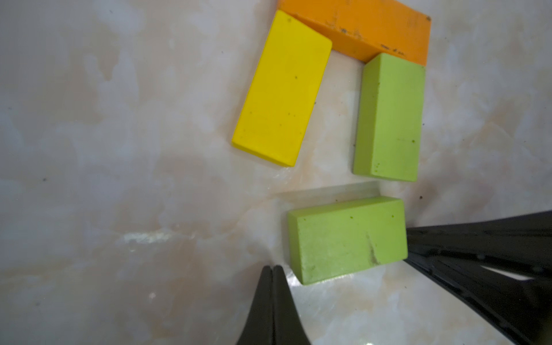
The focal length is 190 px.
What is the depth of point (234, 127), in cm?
9.5
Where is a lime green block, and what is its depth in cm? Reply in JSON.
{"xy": [346, 239], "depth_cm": 9.3}
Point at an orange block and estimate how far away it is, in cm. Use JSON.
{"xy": [373, 26], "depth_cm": 9.8}
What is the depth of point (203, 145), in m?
0.091
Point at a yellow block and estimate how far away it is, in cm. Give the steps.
Pixel: (283, 90)
Opposite edges: (261, 157), (306, 26)
Size in the image = sqrt((306 - 261)^2 + (157 - 26)^2) = 139 px
True size ≈ 6.1 cm
Depth = focal length * true size / size in the image = 190 * 6.1 / 139 = 8.3 cm
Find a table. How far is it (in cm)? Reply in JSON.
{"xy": [119, 149], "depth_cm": 8.3}
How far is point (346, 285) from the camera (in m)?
0.109
